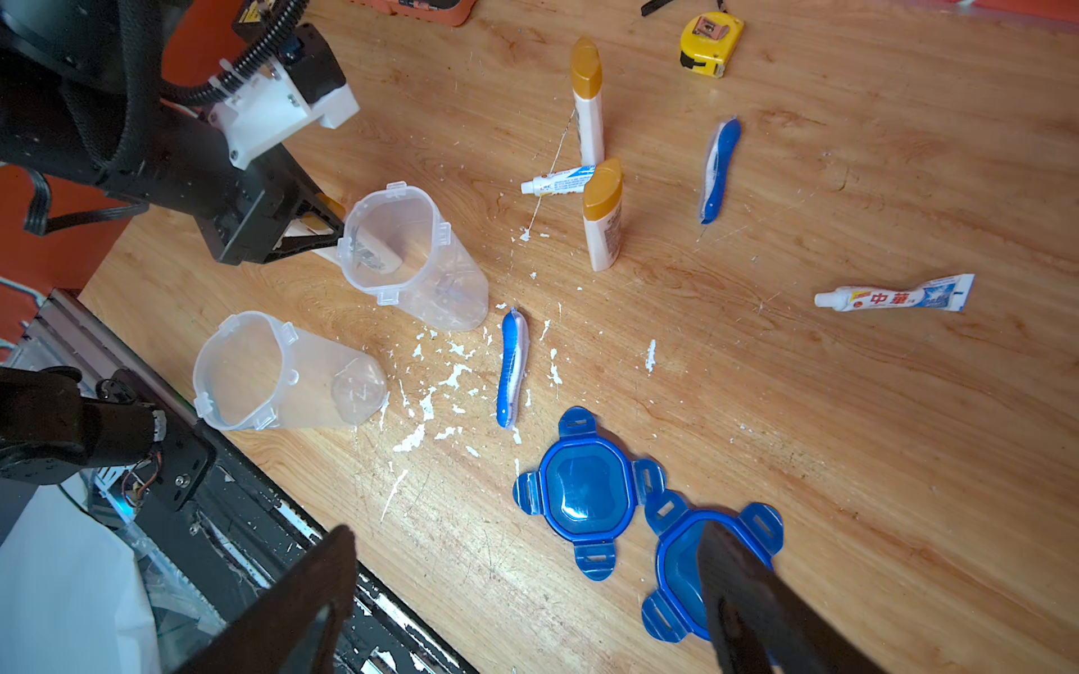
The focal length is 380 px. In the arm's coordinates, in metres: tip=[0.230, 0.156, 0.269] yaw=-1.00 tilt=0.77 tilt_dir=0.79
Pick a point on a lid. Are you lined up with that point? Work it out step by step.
Lid: pixel (586, 487)
Where the gripper would land if lowered vertically: (590, 476)
Error right in the image ≈ -0.004 m
Error up in the image ≈ -0.008 m
Image right, in the arm's axes = (cos(yaw), sin(yaw)) = (cos(-1.00), sin(-1.00)) = (0.540, -0.841)
Image up, in the arm's axes = (-sin(yaw), cos(yaw)) = (0.841, 0.540)
Move = error right × image right + error up × image up = -0.004 × (0.540, -0.841) + (-0.008) × (0.841, 0.540) = (-0.009, -0.001) m
New position = tip + move = (0.230, 0.156) + (-0.009, -0.001) = (0.221, 0.155) m
Length of the move = √((-0.009)² + (-0.001)²) = 0.009 m
Lined up (within 0.02 m)? 0.009 < 0.02, so yes
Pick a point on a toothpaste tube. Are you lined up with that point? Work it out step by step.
Toothpaste tube: pixel (942, 293)
Where the gripper would land if lowered vertically: (590, 476)
Error right in the image ≈ 0.279 m
Error up in the image ≈ 0.131 m
Image right, in the arm's axes = (cos(yaw), sin(yaw)) = (cos(-1.00), sin(-1.00)) = (0.540, -0.841)
Image up, in the arm's axes = (-sin(yaw), cos(yaw)) = (0.841, 0.540)
Move = error right × image right + error up × image up = 0.279 × (0.540, -0.841) + 0.131 × (0.841, 0.540) = (0.261, -0.164) m
New position = tip + move = (0.230, 0.156) + (0.261, -0.164) = (0.491, -0.008) m
Length of the move = √(0.261² + (-0.164)²) = 0.308 m
Lined up (within 0.02 m)? 0.308 ≥ 0.02, so no
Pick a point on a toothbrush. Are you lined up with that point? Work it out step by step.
Toothbrush: pixel (515, 328)
Where the gripper would land if lowered vertically: (590, 476)
Error right in the image ≈ -0.067 m
Error up in the image ≈ 0.126 m
Image right, in the arm's axes = (cos(yaw), sin(yaw)) = (cos(-1.00), sin(-1.00)) = (0.540, -0.841)
Image up, in the arm's axes = (-sin(yaw), cos(yaw)) = (0.841, 0.540)
Move = error right × image right + error up × image up = -0.067 × (0.540, -0.841) + 0.126 × (0.841, 0.540) = (0.070, 0.124) m
New position = tip + move = (0.230, 0.156) + (0.070, 0.124) = (0.300, 0.280) m
Length of the move = √(0.070² + 0.124²) = 0.142 m
Lined up (within 0.02 m)? 0.142 ≥ 0.02, so no
